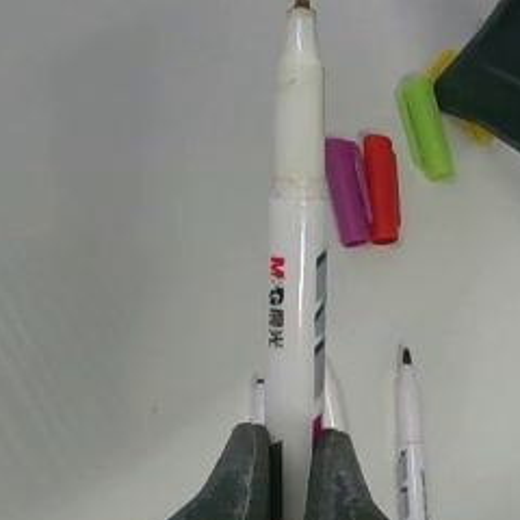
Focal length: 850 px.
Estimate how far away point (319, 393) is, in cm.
14.2
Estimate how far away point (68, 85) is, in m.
0.293
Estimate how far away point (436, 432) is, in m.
0.316
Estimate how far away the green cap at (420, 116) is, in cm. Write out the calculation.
Physical size ≈ 4.3 cm
Edges: (410, 77), (437, 180)
Apparent size = √((437 - 410)² + (180 - 77)²) = 106 px
Depth = focal length · physical size / apparent size = 850 · 4.3 / 106 = 34.5 cm
